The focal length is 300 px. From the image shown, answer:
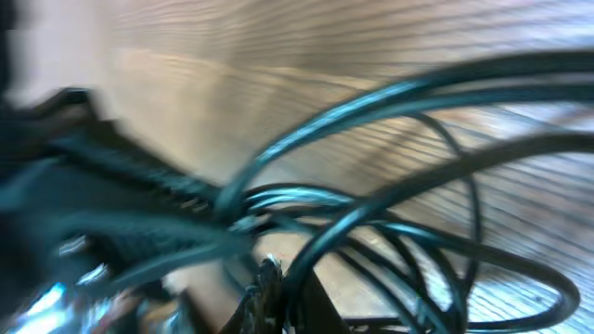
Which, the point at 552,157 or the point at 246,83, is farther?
the point at 246,83

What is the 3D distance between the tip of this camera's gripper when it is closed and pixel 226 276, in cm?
31.5

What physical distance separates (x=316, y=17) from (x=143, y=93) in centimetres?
47.6

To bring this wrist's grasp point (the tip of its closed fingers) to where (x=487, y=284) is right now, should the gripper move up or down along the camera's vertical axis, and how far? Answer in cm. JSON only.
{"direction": "down", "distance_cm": 2.3}

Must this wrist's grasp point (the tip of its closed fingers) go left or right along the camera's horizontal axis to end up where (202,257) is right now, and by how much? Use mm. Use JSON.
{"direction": "left", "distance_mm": 37}

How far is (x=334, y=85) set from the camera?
0.201 m

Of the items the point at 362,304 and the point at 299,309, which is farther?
the point at 362,304

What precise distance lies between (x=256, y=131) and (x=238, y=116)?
0.034 metres

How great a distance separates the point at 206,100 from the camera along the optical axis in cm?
35.8

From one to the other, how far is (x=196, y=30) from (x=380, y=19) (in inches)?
10.25

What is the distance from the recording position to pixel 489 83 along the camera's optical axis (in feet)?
0.434

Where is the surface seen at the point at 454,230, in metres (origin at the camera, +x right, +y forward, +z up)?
(0.082, 0.153, -0.033)

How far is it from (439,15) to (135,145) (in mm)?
150

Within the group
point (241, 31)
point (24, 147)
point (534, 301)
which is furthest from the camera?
point (241, 31)

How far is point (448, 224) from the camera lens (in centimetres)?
15.5

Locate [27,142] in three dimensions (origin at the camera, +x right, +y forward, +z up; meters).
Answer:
(-0.095, 0.106, 0.008)

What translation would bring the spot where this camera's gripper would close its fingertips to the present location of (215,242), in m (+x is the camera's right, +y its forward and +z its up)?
(-0.030, 0.022, 0.005)

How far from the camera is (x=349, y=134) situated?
198mm

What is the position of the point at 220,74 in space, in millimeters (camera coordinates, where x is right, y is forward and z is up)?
(-79, 322, 97)

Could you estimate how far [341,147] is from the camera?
8.04 inches

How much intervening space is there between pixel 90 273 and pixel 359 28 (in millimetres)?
184

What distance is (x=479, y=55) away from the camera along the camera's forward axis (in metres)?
0.134

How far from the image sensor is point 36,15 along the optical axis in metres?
0.649

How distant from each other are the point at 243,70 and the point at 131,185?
0.198 metres

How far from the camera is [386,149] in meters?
0.177

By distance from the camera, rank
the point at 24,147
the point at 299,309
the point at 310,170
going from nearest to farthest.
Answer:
the point at 299,309
the point at 24,147
the point at 310,170

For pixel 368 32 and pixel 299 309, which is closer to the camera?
pixel 299 309
